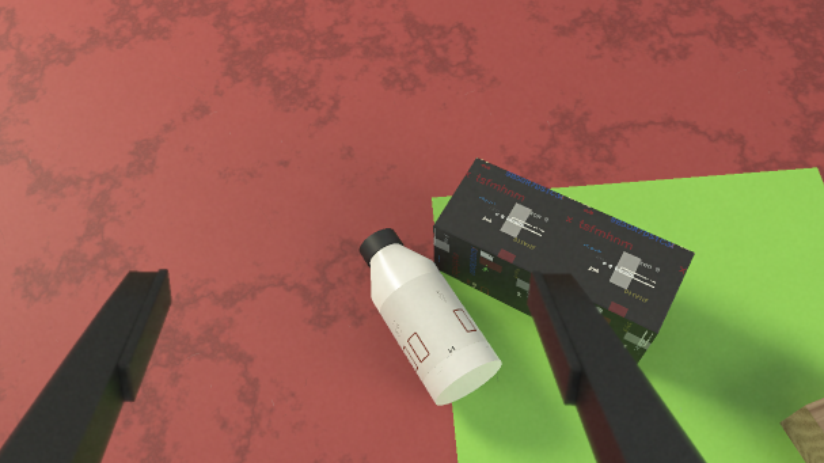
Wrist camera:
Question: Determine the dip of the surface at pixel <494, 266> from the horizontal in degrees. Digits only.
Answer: 90

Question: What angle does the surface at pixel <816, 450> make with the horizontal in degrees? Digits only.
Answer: 90

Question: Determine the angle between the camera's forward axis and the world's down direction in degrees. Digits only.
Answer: 28

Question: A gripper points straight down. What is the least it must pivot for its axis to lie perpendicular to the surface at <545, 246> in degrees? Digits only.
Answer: 0

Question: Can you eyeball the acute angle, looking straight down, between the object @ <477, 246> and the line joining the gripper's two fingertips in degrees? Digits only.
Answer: 32

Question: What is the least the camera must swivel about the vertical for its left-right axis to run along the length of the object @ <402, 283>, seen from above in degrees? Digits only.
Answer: 59

